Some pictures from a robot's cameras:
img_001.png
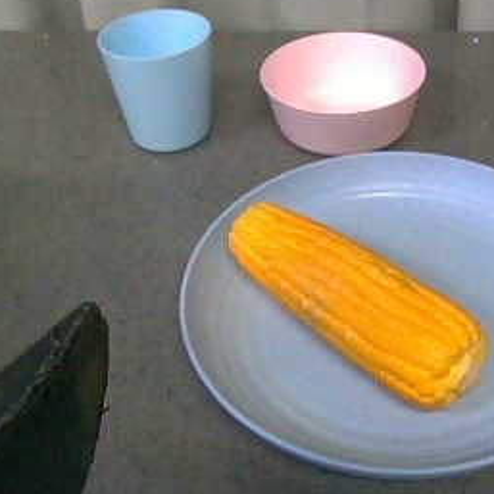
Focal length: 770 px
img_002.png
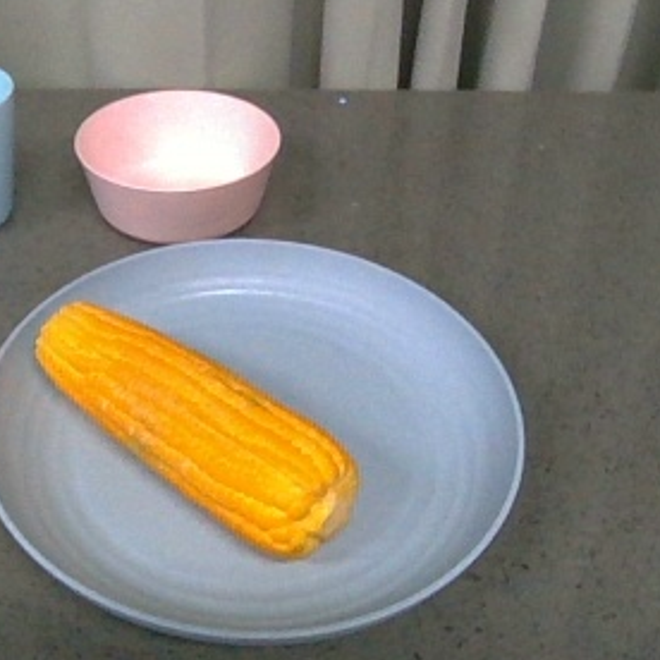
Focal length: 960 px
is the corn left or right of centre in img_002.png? Left.
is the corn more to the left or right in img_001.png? Right.
